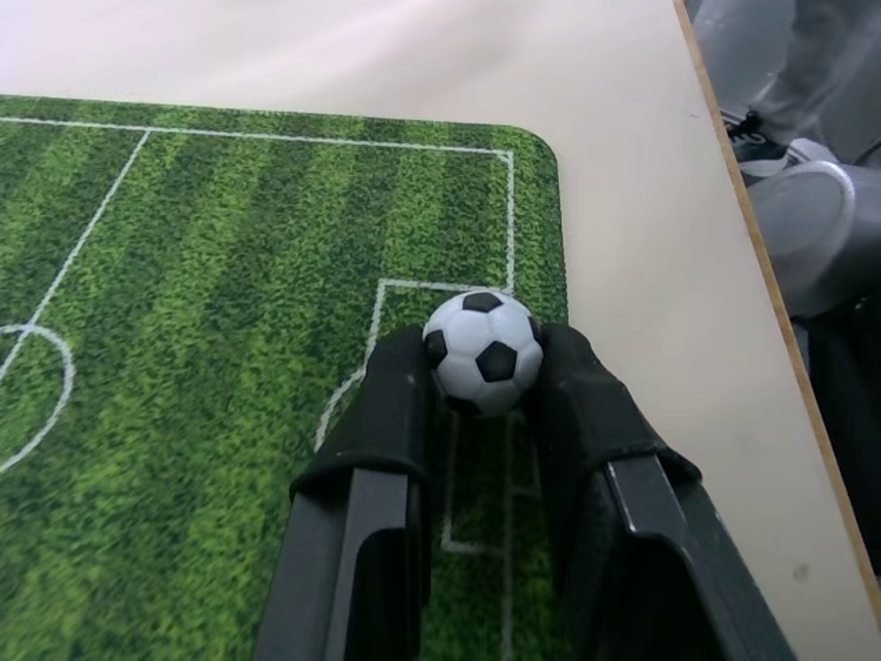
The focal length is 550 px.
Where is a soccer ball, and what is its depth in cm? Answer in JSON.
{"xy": [483, 353], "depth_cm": 8.4}
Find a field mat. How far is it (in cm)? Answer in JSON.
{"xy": [207, 344], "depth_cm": 11.3}
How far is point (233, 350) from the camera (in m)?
0.112
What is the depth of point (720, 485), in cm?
9.9
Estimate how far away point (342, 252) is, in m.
0.127
